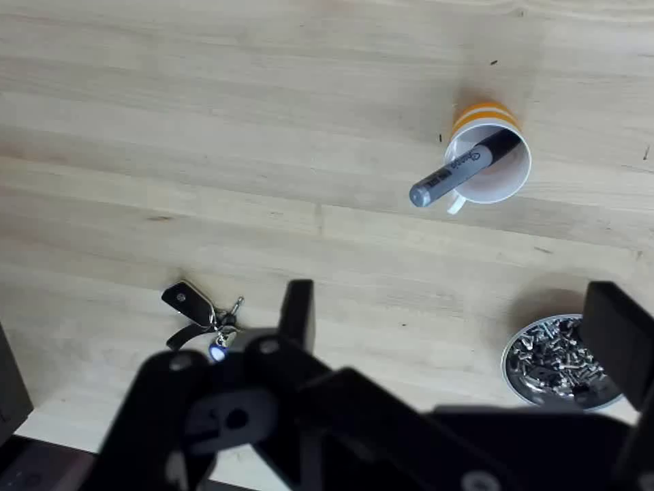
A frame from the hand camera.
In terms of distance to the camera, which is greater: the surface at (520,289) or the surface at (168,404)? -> The surface at (520,289).
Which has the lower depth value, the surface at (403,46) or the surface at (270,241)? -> The surface at (403,46).
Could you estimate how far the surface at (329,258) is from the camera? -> 0.61 meters.
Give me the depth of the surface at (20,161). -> 0.66 meters.
